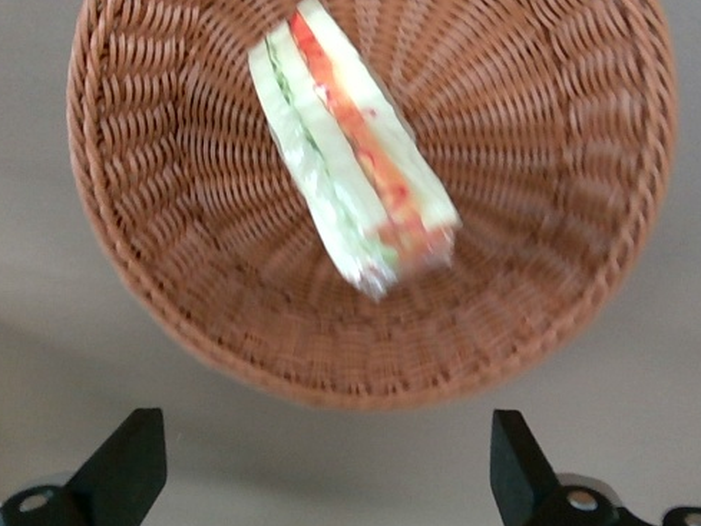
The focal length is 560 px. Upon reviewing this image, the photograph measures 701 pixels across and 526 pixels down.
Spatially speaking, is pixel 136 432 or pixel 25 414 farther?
pixel 25 414

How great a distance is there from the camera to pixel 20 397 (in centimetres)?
41.6

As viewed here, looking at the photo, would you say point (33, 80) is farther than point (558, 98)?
Yes

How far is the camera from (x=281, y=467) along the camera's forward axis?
0.42 meters

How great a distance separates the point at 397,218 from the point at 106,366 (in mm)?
284

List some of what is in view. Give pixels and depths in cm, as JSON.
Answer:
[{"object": "sandwich", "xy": [354, 169], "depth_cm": 21.9}]

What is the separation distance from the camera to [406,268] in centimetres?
20.6

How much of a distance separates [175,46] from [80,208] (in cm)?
12.6

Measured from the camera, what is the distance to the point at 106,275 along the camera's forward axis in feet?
1.21

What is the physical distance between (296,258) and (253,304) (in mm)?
39

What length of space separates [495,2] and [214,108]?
0.523ft

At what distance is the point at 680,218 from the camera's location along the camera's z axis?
12.50 inches

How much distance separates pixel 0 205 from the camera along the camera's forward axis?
0.36 metres

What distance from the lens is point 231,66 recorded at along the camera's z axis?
11.71 inches

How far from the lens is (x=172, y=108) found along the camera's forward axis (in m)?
0.31

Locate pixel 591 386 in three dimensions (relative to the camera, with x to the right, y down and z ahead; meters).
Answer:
(0.161, 0.082, 0.368)

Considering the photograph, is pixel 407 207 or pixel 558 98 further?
pixel 558 98

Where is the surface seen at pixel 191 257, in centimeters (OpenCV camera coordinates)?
(-9.2, -0.4, 32.8)
